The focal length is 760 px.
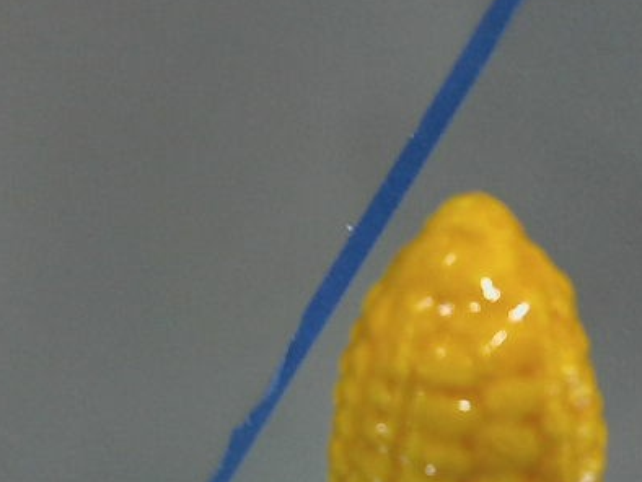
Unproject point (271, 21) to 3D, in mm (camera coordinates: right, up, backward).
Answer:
(-19, 87, -305)

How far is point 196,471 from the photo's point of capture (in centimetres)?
32.5

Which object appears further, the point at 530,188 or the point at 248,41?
the point at 248,41

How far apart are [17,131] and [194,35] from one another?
90 millimetres

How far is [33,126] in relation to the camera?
1.093ft

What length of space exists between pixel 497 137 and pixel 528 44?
0.119 feet

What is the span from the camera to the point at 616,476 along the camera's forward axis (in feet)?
0.93

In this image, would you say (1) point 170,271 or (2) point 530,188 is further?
(1) point 170,271

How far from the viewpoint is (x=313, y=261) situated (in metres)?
0.31

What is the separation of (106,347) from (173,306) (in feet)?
0.12

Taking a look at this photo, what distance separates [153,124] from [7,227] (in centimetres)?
8.2

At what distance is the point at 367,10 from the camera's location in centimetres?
29.6

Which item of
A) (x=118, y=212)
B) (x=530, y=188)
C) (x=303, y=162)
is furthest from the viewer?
(x=118, y=212)

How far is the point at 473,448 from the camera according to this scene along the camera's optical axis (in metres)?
0.18

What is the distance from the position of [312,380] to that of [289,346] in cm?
1.7

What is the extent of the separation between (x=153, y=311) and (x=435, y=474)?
17.7 centimetres

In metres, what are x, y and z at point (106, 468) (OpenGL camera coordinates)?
(-0.093, -0.100, -0.334)

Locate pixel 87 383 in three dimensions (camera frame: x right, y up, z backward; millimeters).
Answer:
(-101, -62, -334)

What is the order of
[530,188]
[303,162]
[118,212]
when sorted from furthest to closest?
[118,212] > [303,162] > [530,188]

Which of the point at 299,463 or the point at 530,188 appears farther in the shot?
the point at 299,463

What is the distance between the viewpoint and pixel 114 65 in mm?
322

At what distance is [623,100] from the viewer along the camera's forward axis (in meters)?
0.28

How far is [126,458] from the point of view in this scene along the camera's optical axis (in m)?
0.33
